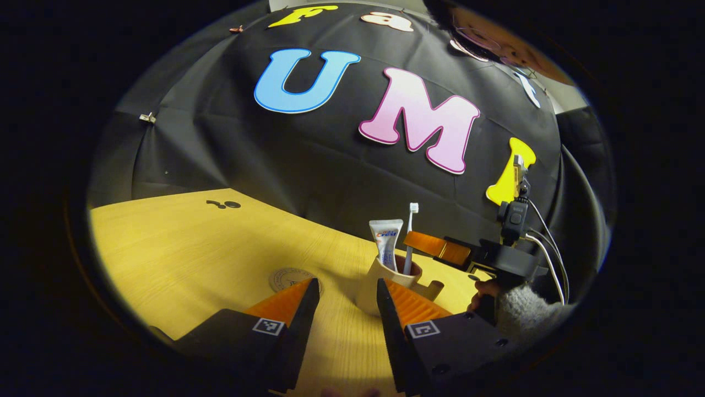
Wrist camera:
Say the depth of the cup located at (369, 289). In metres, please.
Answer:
0.238 m.
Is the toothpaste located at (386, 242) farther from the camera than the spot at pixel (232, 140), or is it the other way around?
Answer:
The spot at pixel (232, 140).
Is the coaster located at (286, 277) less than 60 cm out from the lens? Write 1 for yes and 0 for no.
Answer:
1
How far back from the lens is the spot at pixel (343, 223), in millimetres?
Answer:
597 mm.
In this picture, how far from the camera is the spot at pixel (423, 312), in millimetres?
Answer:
86 mm.
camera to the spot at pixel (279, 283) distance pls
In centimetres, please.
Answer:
24.0 cm.
